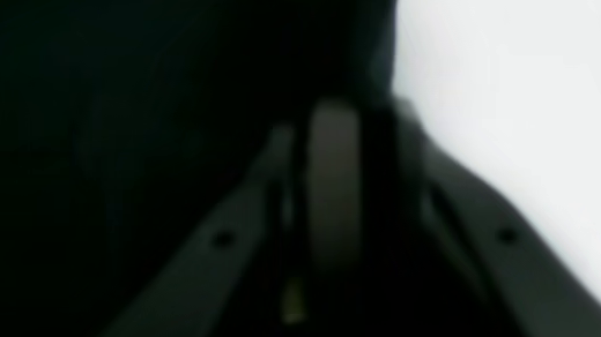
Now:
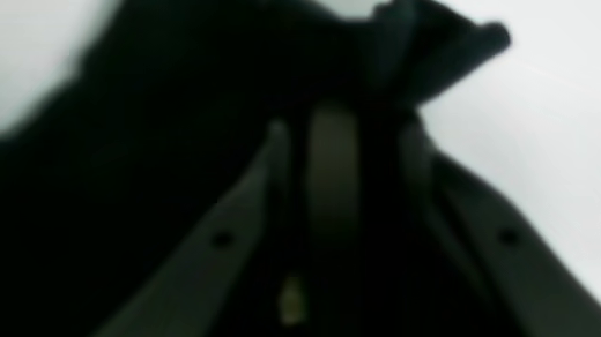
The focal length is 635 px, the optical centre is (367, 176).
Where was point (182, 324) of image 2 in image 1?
on the gripper
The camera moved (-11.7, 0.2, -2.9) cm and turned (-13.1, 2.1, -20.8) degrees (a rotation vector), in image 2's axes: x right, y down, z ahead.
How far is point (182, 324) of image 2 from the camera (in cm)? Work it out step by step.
In image 1: it moves with the camera, so can't triangulate
Depth by eye ≈ 6.9 cm
